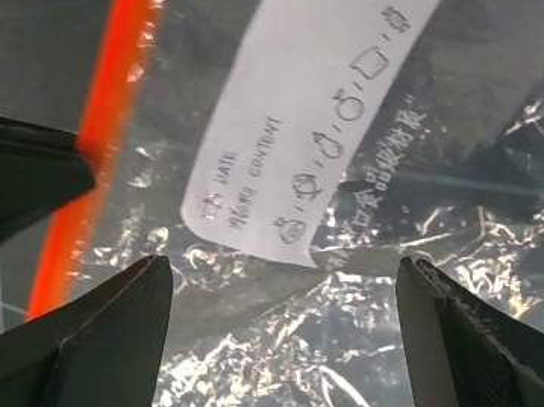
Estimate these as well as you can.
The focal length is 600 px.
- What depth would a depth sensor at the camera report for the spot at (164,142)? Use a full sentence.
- The depth at the spot at (164,142) is 27.7 cm.
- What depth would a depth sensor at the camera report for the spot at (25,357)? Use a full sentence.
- The depth at the spot at (25,357) is 8.2 cm.
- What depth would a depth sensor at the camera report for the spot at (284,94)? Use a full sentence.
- The depth at the spot at (284,94) is 23.8 cm.
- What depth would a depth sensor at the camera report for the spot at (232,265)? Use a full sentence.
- The depth at the spot at (232,265) is 26.9 cm.
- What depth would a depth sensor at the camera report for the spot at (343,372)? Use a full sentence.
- The depth at the spot at (343,372) is 24.9 cm.
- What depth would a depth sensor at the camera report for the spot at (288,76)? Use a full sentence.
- The depth at the spot at (288,76) is 23.6 cm.
